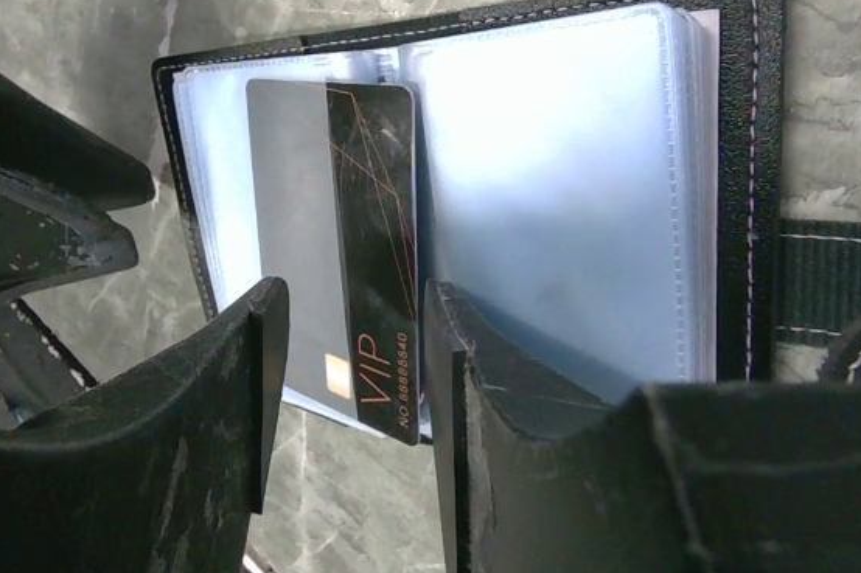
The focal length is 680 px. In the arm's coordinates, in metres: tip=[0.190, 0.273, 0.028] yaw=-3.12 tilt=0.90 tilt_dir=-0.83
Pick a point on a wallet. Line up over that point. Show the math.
Wallet: at (605, 232)
Going straight down, the gripper lands at: (382, 286)
Offset right in the image ~ 0.050 m
Offset up in the image ~ 0.022 m
Image right, in the arm's axes = (cos(yaw), sin(yaw)) = (cos(-3.12), sin(-3.12)) = (-1.000, -0.022)
Image up, in the arm's axes = (-sin(yaw), cos(yaw)) = (0.022, -1.000)
Move = offset right * image right + offset up * image up = 0.050 * (-1.000, -0.022) + 0.022 * (0.022, -1.000) = (-0.050, -0.023) m
New position = tip + move = (0.190, 0.273) + (-0.050, -0.023) = (0.140, 0.250) m
Distance to move = sqrt((-0.050)**2 + (-0.023)**2) = 0.055 m
Lined up before moving (within 0.02 m)? 0.055 >= 0.02, so no
